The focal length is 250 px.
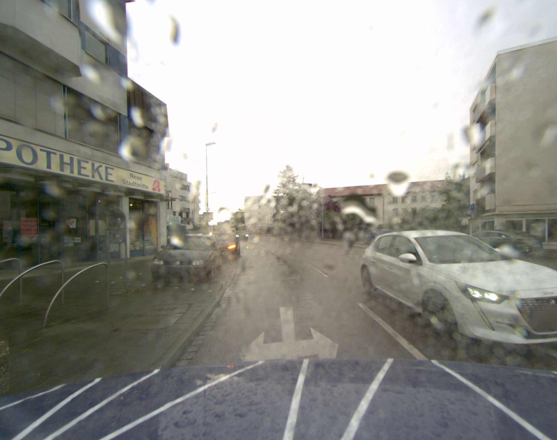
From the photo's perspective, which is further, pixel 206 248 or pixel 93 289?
pixel 206 248

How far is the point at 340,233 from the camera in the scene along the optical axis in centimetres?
3842

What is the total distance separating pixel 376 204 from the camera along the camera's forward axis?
53.5m

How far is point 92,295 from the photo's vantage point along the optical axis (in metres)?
6.70

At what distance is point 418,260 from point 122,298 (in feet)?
21.2

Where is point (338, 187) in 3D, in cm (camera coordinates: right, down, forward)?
(1543, -813, 6207)

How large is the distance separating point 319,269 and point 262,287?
133 inches

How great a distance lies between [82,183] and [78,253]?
10.3ft

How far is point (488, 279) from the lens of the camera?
3016 millimetres

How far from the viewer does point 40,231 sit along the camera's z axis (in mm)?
11110

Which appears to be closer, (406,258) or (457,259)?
(406,258)

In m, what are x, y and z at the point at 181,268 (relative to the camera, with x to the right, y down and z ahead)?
(-2.70, 1.40, 7.43)

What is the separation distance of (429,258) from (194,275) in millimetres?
6132

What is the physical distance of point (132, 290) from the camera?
23.9ft

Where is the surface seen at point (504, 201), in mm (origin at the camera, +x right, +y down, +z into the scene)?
(16647, -1345, 16518)

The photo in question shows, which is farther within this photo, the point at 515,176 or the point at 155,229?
the point at 515,176

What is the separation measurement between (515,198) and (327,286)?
18484mm

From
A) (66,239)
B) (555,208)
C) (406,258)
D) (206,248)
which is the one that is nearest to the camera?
(406,258)

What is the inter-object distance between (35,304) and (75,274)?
3.95 m

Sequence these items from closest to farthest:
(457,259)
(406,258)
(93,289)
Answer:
(406,258), (457,259), (93,289)

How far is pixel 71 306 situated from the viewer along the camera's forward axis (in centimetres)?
571

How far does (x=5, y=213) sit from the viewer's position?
16.0 metres

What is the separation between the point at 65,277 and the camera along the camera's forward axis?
30.0 ft
